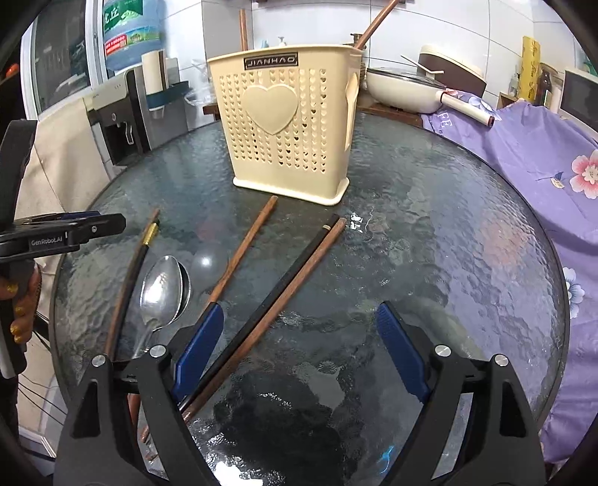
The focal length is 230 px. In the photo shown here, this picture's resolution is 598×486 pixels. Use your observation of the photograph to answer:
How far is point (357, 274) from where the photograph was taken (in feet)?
0.576

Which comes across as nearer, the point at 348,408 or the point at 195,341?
the point at 195,341

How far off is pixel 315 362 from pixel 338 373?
16 millimetres

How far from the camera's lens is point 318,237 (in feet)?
0.657

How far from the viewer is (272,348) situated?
13.6 cm

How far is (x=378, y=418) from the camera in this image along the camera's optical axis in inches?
3.92

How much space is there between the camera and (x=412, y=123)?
57.1cm

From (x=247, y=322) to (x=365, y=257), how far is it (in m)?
0.108

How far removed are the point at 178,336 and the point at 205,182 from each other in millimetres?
252

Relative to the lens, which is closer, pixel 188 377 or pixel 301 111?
pixel 188 377

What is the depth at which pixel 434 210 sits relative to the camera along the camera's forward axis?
0.234m

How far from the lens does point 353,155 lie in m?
0.332

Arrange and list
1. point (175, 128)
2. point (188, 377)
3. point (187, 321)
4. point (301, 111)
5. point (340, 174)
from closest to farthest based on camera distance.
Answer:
point (188, 377) → point (187, 321) → point (301, 111) → point (340, 174) → point (175, 128)

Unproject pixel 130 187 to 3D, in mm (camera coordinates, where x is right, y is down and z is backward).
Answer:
(-283, -91, -302)

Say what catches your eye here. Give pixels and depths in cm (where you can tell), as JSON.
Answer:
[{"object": "purple flowered cloth", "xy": [542, 157]}, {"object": "brown chopstick", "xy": [299, 280], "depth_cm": 16.7}, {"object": "pale band", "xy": [326, 227]}]

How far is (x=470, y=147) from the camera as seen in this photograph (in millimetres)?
493

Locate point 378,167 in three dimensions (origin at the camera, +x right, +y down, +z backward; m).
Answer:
(0.114, -0.107, -0.305)

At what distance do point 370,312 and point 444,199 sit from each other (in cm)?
19.9
